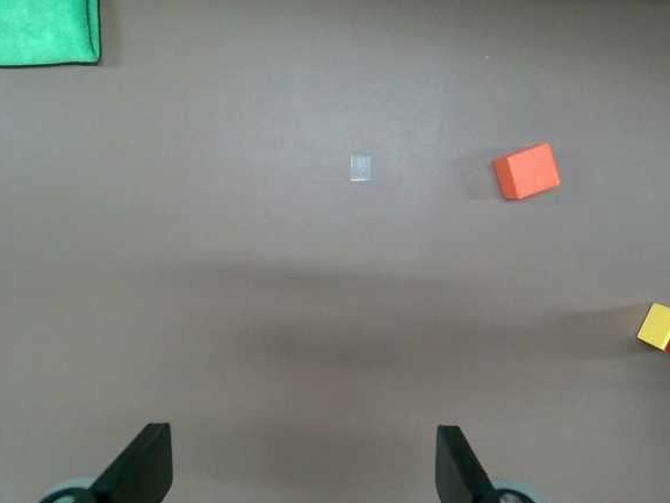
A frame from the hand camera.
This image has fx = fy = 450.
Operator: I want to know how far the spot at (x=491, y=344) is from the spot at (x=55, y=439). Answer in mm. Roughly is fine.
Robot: Close to 594 mm.
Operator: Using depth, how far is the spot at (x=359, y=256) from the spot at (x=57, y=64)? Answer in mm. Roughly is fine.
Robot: The distance is about 424 mm.
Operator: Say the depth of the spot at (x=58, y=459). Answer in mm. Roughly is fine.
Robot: 598 mm, roughly.
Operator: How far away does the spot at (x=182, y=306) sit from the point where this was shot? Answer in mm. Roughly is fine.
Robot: It's about 568 mm away.
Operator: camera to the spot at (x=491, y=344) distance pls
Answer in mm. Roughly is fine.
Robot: Approximately 567 mm.
